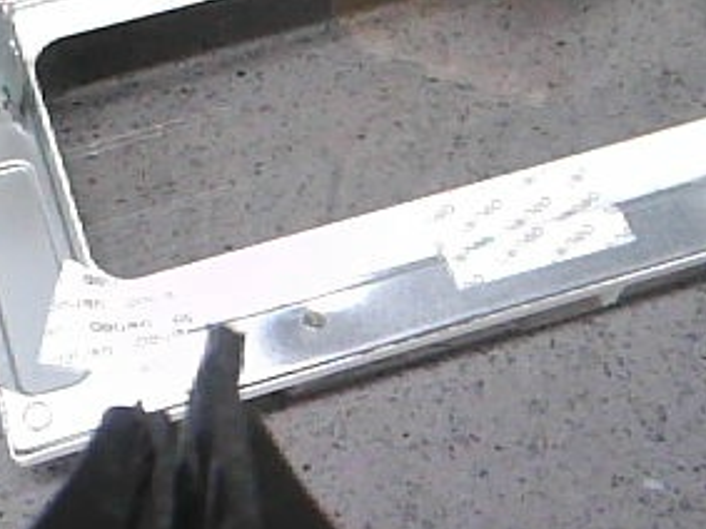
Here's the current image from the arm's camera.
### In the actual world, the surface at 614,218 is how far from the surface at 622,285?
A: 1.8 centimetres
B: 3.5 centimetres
A

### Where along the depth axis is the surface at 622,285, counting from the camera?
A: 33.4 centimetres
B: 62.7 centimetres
A

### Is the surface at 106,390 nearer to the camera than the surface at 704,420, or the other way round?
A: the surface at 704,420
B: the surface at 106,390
B

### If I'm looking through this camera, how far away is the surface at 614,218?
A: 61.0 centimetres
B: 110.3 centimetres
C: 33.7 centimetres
C

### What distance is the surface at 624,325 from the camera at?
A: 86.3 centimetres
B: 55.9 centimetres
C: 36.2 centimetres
C

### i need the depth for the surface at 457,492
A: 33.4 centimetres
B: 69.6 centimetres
A

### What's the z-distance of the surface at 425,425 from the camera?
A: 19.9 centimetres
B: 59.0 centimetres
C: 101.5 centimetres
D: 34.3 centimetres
D

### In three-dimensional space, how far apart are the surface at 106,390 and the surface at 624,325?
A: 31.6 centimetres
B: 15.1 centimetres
B

